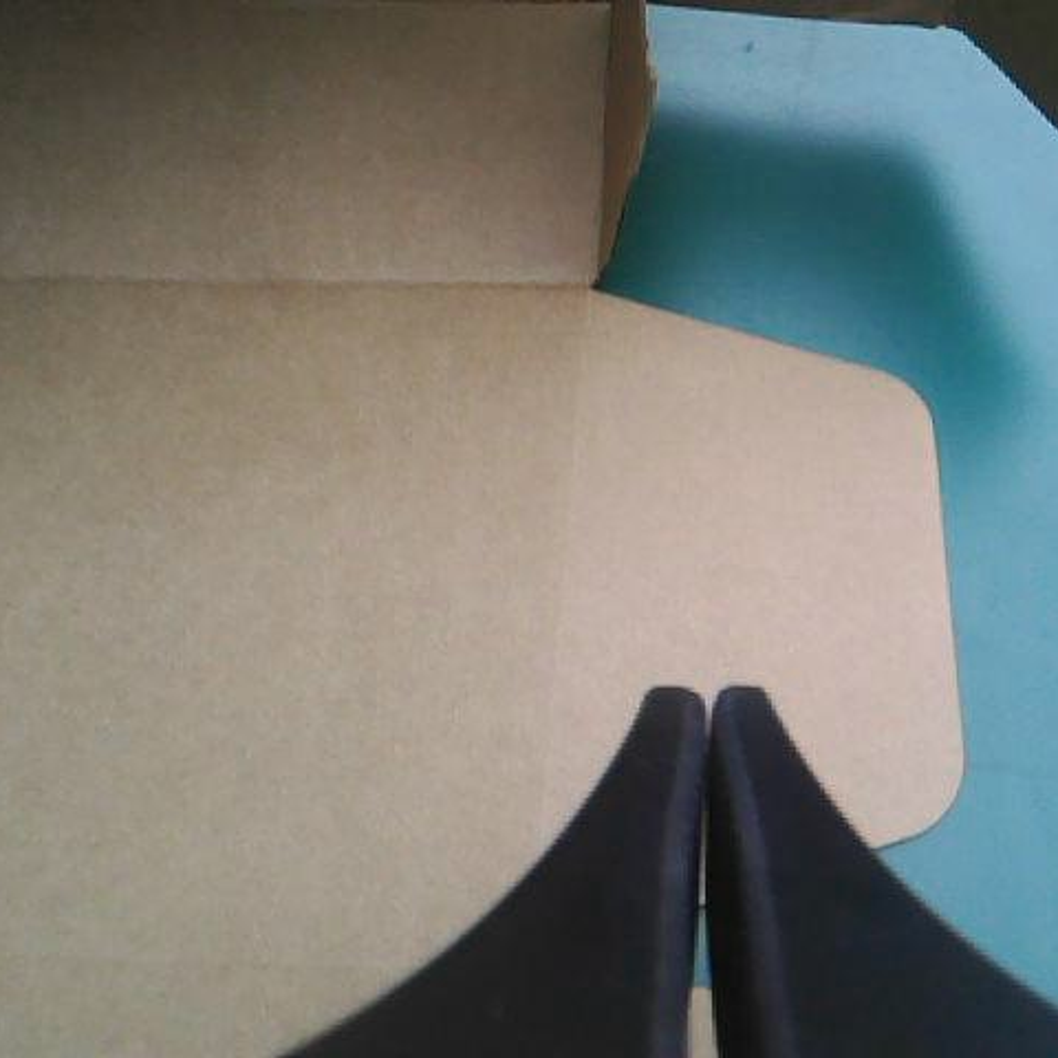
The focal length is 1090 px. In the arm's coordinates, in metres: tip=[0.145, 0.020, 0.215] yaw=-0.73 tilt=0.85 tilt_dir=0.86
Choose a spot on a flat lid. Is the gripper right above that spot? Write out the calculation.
Flat lid: at (322, 554)
Going straight down, the gripper lands at: (704, 911)
Error right in the picture ≈ -0.099 m
Error up in the picture ≈ 0.084 m
Picture right, in the arm's axes = (cos(yaw), sin(yaw)) = (cos(-0.73), sin(-0.73)) = (0.745, -0.667)
Picture up, in the arm's axes = (-sin(yaw), cos(yaw)) = (0.667, 0.745)
Move = error right × picture right + error up × picture up = -0.099 × (0.745, -0.667) + 0.084 × (0.667, 0.745) = (-0.018, 0.129) m
Target = tip + move = (0.145, 0.020) + (-0.018, 0.129) = (0.127, 0.149) m
Length of the move = √((-0.018)² + 0.129²) = 0.130 m
Lined up (within 0.02 m)? 0.130 ≥ 0.02, so no
